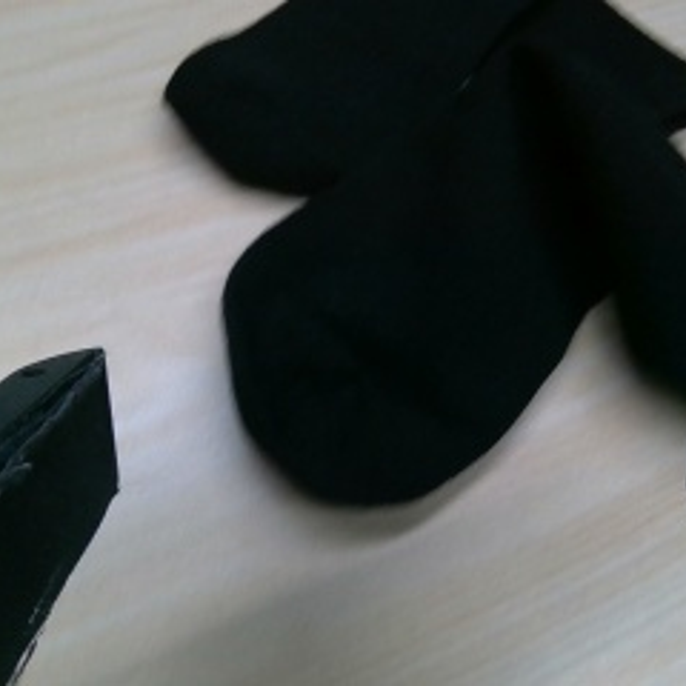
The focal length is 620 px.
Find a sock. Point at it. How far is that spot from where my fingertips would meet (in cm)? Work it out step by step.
Where the fingertips would meet: pixel (399, 384), depth ≈ 11.4 cm
Sock: pixel (410, 295), depth ≈ 17.1 cm
Ahead = object depth - fingertip depth = 17.1 - 11.4 = 5.7 cm
Right of the fingertips ≈ 0.8 cm
Down from the fingertips ≈ -2.1 cm
Distance = √(ahead² + right² + down²) = √(5.7² + 0.8² + (-2.1)²) = 6.1 cm
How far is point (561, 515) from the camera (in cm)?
15.0
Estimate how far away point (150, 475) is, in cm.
14.9
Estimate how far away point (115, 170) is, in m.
0.19
